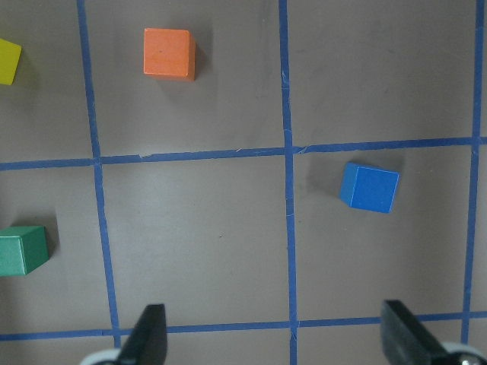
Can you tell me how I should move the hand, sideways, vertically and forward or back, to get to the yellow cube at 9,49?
Should be 28.4 cm to the left, 18.2 cm up and 26.5 cm forward.
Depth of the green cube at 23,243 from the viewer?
Approximately 41.8 cm.
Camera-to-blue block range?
Its depth is about 40.0 cm.
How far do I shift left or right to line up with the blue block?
My estimate is 12.8 cm to the right.
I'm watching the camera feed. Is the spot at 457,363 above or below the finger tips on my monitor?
The spot at 457,363 appears below the finger tips in the camera image.
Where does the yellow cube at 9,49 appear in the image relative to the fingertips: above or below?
In the image, the yellow cube at 9,49 is above the fingertips.
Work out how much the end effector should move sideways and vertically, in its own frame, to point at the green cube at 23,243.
The alignment correction needed for the green cube at 23,243 in the gripper's frame is 27.6 cm to the left and 4.3 cm down.
